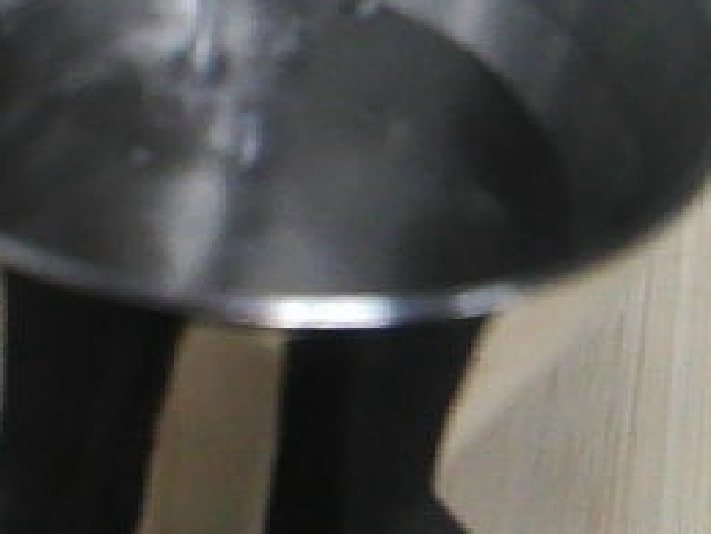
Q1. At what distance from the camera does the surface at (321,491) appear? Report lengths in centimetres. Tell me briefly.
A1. About 7.4 cm from the camera.

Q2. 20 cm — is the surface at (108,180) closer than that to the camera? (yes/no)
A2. Yes.

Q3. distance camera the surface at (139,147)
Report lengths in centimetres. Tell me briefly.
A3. Roughly 9.9 cm from the viewpoint.

